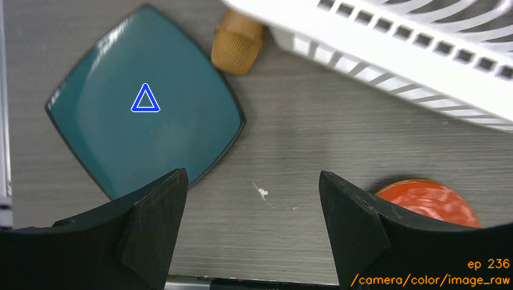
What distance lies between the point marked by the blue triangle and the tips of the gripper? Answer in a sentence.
The separation between the fingertips and the point marked by the blue triangle measures 19.3 centimeters.
